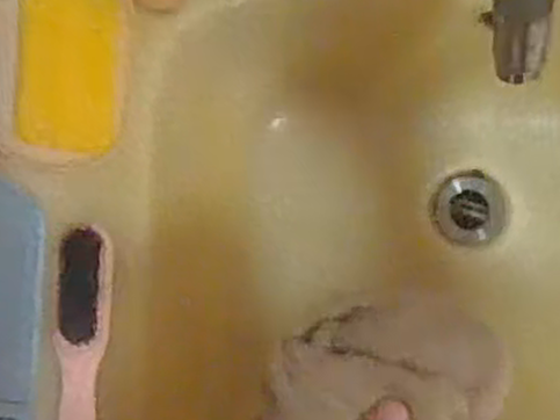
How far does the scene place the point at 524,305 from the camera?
31.32 inches

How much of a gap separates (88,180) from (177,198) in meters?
0.068

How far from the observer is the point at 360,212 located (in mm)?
798

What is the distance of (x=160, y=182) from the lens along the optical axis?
669 millimetres

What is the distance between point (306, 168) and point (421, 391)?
43.8 cm

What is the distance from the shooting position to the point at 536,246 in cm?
78.3

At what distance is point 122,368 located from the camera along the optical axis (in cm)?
64.0

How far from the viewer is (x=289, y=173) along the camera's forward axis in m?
0.778

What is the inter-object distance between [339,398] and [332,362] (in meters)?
0.015

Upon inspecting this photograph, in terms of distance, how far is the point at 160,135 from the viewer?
2.197ft

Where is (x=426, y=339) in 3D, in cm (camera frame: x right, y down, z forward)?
(6.3, 5.5, 38.9)

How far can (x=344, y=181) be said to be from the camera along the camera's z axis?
2.592 ft

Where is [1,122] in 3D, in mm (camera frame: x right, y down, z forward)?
(-173, -53, 624)

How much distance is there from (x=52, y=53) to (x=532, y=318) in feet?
1.459

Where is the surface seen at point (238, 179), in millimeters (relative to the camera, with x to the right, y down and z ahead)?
(-29, -22, 722)

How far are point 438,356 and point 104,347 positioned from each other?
303 millimetres

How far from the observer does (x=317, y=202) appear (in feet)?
2.589

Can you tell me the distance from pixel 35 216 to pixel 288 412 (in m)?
0.248
